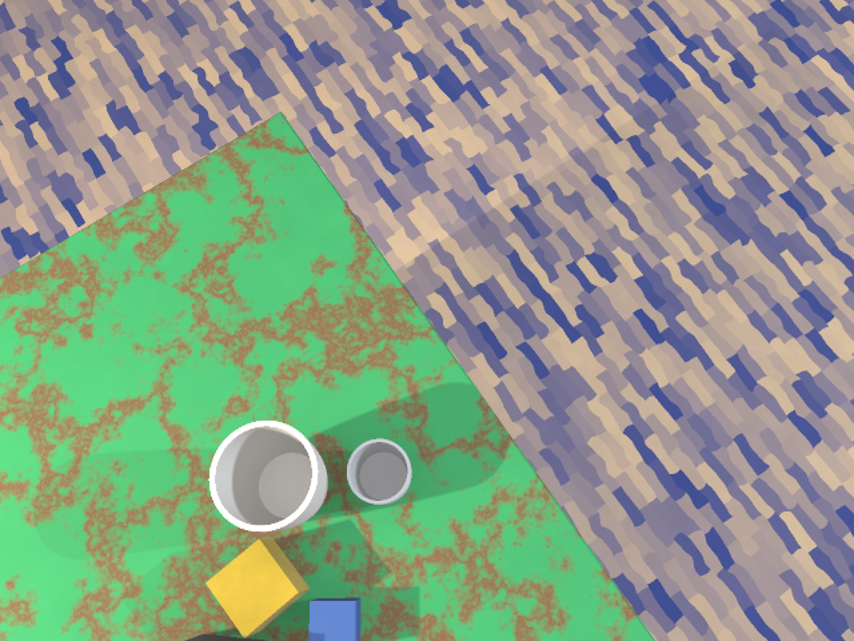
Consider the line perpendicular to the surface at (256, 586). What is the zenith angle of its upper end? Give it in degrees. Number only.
0
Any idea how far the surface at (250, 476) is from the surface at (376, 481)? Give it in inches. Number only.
4
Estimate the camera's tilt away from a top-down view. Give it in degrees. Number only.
17
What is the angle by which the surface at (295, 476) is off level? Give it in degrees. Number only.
0
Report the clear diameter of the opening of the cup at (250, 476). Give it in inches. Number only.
3
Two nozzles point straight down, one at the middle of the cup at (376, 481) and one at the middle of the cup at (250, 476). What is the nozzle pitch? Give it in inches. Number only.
3
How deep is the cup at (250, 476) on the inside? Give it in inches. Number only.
4
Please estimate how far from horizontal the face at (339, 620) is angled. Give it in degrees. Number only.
0
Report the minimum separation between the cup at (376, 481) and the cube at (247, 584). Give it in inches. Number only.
3
